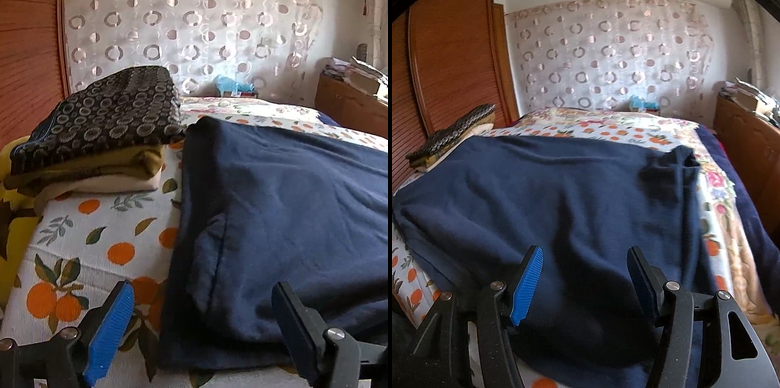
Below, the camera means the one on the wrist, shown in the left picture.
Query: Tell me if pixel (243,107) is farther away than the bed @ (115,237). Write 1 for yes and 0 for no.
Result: 1
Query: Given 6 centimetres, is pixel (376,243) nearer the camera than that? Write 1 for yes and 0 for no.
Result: 0
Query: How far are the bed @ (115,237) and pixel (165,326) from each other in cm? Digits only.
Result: 7.3
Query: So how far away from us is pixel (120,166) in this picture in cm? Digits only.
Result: 18.7
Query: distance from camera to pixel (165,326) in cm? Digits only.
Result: 10.5
